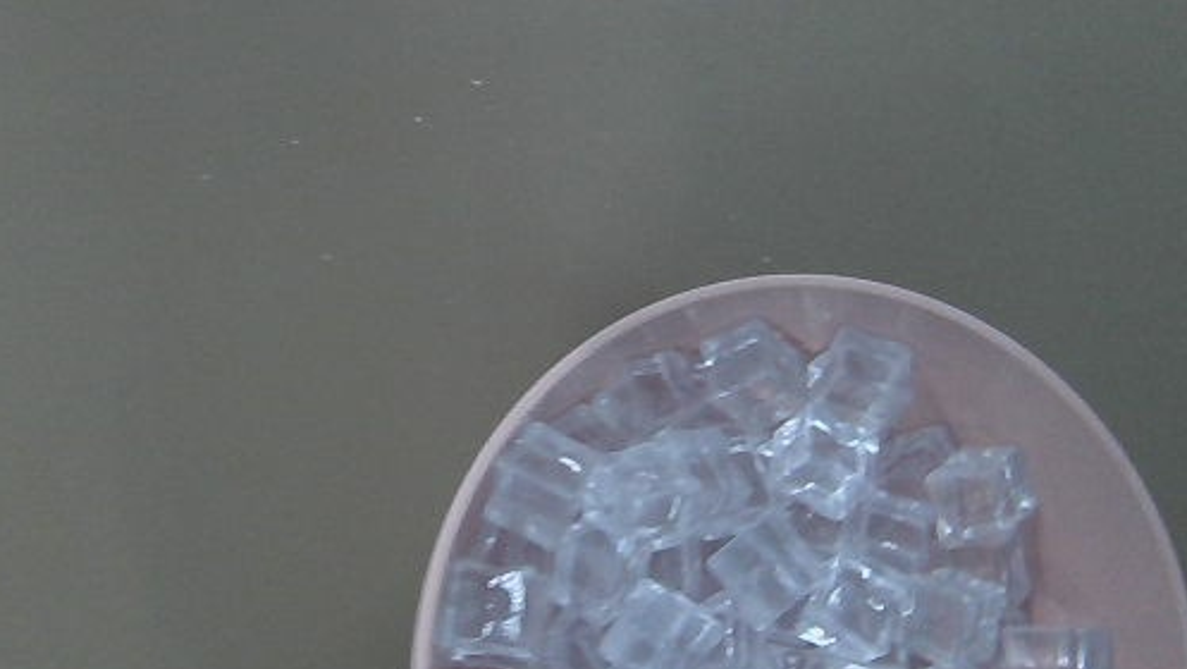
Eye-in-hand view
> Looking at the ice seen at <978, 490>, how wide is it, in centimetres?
2.8 centimetres
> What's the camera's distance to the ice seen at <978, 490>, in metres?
0.321 metres.
